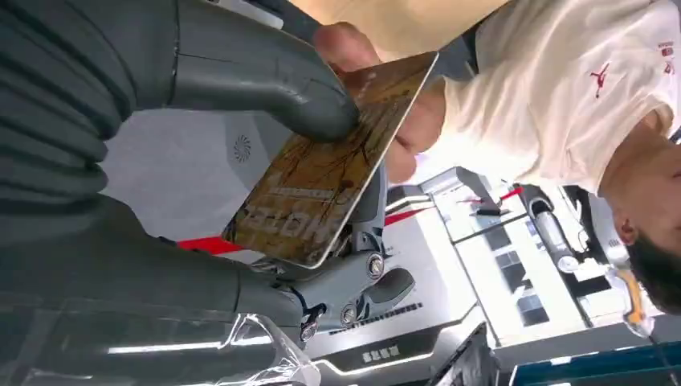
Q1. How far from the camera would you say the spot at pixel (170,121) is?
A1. 174cm

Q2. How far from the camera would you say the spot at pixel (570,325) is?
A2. 451cm

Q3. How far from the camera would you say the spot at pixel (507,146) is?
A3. 64cm

